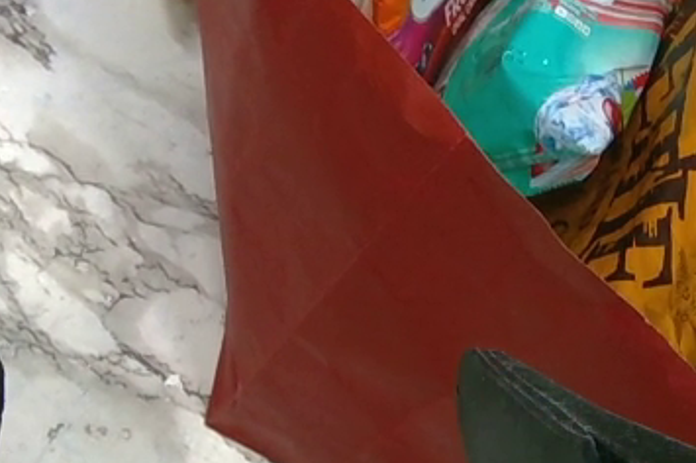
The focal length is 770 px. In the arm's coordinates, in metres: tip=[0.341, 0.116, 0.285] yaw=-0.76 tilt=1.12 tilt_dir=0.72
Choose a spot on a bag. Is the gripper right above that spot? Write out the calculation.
Bag: at (381, 250)
Where the gripper would land: (144, 421)
Error right in the image ≈ 0.057 m
Error up in the image ≈ 0.042 m
Image right, in the arm's axes = (cos(yaw), sin(yaw)) = (cos(-0.76), sin(-0.76)) = (0.725, -0.689)
Image up, in the arm's axes = (-sin(yaw), cos(yaw)) = (0.689, 0.725)
Move = error right × image right + error up × image up = 0.057 × (0.725, -0.689) + 0.042 × (0.689, 0.725) = (0.070, -0.009) m
Target = tip + move = (0.341, 0.116) + (0.070, -0.009) = (0.411, 0.107) m
Distance to move = √(0.070² + (-0.009)²) = 0.071 m
Lined up (within 0.02 m)? 0.071 ≥ 0.02, so no
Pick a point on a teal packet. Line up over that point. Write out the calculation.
Teal packet: at (546, 79)
Where the gripper would land: (144, 421)
Error right in the image ≈ 0.127 m
Error up in the image ≈ 0.111 m
Image right, in the arm's axes = (cos(yaw), sin(yaw)) = (cos(-0.76), sin(-0.76)) = (0.725, -0.689)
Image up, in the arm's axes = (-sin(yaw), cos(yaw)) = (0.689, 0.725)
Move = error right × image right + error up × image up = 0.127 × (0.725, -0.689) + 0.111 × (0.689, 0.725) = (0.169, -0.007) m
Target = tip + move = (0.341, 0.116) + (0.169, -0.007) = (0.510, 0.109) m
Distance to move = √(0.169² + (-0.007)²) = 0.169 m
Lined up before the move (within 0.02 m)? 0.169 ≥ 0.02, so no
